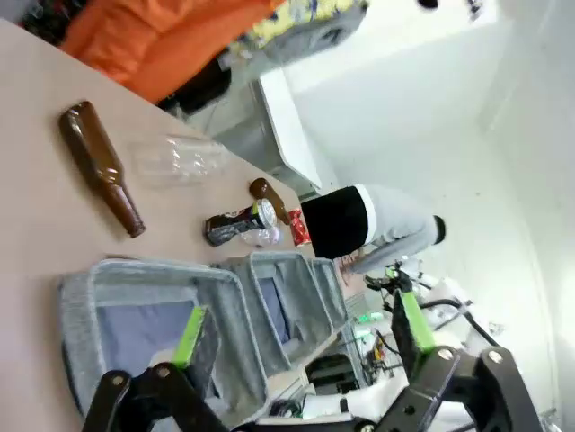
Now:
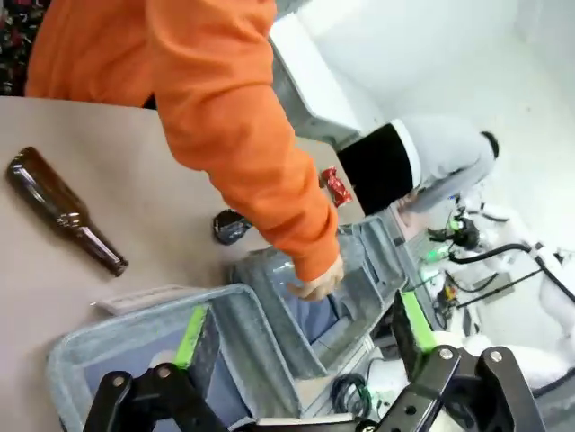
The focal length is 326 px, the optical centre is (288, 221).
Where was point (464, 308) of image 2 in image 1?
[390, 371]
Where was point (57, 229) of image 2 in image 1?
[88, 183]
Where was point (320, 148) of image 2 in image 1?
[288, 192]
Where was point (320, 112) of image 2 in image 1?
[290, 161]
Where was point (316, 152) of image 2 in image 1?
[284, 194]
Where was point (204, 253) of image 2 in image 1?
[195, 246]
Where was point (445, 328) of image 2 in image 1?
[372, 384]
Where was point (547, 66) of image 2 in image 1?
[503, 156]
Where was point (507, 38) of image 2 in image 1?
[470, 126]
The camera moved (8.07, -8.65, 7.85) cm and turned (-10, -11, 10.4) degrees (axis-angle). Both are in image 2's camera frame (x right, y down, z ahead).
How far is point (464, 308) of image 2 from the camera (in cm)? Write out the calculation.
Same point in image 1: (390, 371)
Lens distortion: too large to triangulate
Depth by eye ≈ 223.7 cm
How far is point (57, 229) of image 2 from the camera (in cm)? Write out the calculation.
Same point in image 1: (88, 183)
Lens distortion: too large to triangulate
Depth by eye ≈ 32.8 cm
